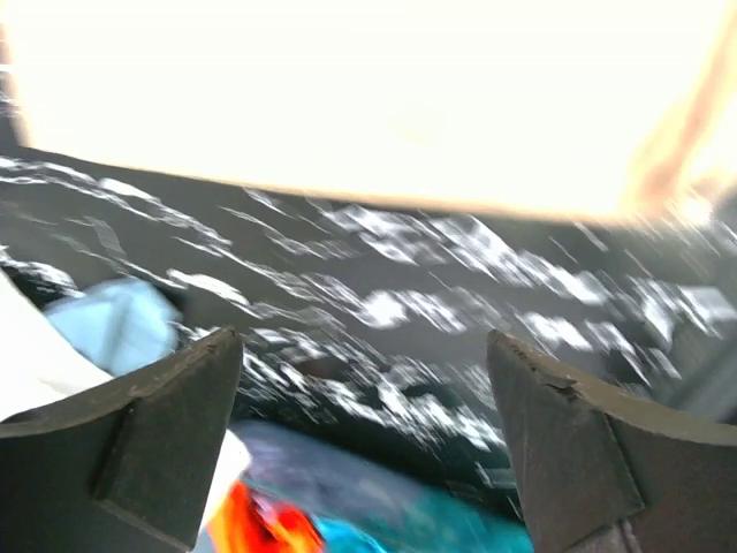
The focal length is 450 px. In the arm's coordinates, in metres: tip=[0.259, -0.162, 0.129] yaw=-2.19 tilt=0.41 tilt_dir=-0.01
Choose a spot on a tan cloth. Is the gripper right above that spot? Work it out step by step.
Tan cloth: at (541, 108)
Going straight down, the gripper lands at: (419, 209)
Error right in the image ~ 0.054 m
Error up in the image ~ 0.057 m
Image right, in the arm's axes = (cos(yaw), sin(yaw)) = (cos(-2.19), sin(-2.19)) = (-0.580, -0.814)
Image up, in the arm's axes = (-sin(yaw), cos(yaw)) = (0.814, -0.580)
Move = error right * image right + error up * image up = 0.054 * (-0.580, -0.814) + 0.057 * (0.814, -0.580) = (0.015, -0.077) m
Goal = tip + move = (0.259, -0.162) + (0.015, -0.077) = (0.274, -0.239) m
Distance to move = sqrt(0.015**2 + (-0.077)**2) = 0.078 m
Lined up (within 0.02 m)? 0.078 >= 0.02, so no
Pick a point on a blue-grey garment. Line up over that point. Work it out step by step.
Blue-grey garment: at (119, 325)
Going straight down, the gripper lands at: (419, 209)
Error right in the image ~ -0.224 m
Error up in the image ~ -0.114 m
Image right, in the arm's axes = (cos(yaw), sin(yaw)) = (cos(-2.19), sin(-2.19)) = (-0.580, -0.814)
Image up, in the arm's axes = (-sin(yaw), cos(yaw)) = (0.814, -0.580)
Move = error right * image right + error up * image up = -0.224 * (-0.580, -0.814) + (-0.114) * (0.814, -0.580) = (0.037, 0.248) m
Goal = tip + move = (0.259, -0.162) + (0.037, 0.248) = (0.296, 0.086) m
Distance to move = sqrt(0.037**2 + 0.248**2) = 0.251 m
Lined up before the move (within 0.02 m)? 0.251 >= 0.02, so no
